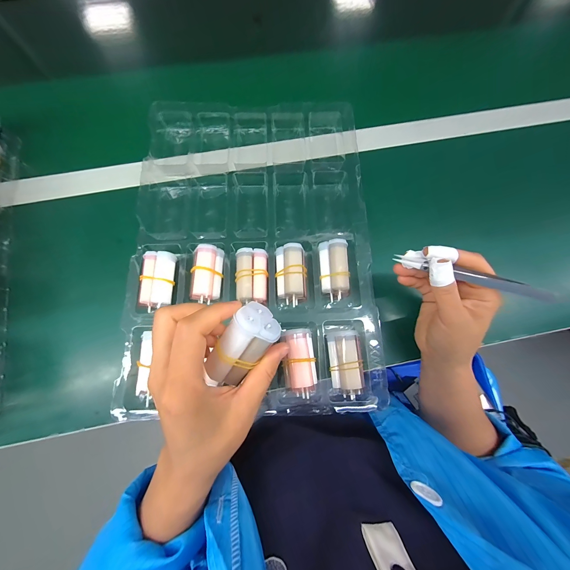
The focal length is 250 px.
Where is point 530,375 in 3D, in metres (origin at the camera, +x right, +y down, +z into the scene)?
(1.379, 0.508, 1.425)

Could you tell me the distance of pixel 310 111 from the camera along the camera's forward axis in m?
0.36

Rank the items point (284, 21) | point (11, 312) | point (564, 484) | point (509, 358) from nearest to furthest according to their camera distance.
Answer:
1. point (564, 484)
2. point (11, 312)
3. point (509, 358)
4. point (284, 21)

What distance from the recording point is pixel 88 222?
0.38 meters

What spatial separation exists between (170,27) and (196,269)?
1936 mm

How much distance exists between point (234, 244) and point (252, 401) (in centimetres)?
18.7

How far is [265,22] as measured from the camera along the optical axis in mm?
1679

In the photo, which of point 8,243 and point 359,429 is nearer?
point 359,429

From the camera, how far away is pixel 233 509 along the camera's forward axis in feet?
0.61

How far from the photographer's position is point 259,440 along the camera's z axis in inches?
12.22

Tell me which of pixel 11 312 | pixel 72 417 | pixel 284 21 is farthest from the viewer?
pixel 284 21

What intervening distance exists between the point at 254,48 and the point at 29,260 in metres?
2.17

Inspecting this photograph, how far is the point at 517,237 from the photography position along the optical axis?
1156mm

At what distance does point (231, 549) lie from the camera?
159 millimetres

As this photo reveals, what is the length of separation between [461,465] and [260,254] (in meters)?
0.26

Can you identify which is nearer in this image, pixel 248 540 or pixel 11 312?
pixel 248 540

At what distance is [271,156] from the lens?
377 mm

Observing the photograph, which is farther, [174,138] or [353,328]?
[174,138]

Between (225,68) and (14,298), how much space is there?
2093 millimetres

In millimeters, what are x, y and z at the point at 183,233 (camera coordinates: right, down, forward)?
(-133, -68, 333)

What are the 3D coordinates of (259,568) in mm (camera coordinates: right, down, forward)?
(-16, 175, 156)

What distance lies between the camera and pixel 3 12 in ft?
2.58

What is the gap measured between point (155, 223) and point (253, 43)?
7.058 ft
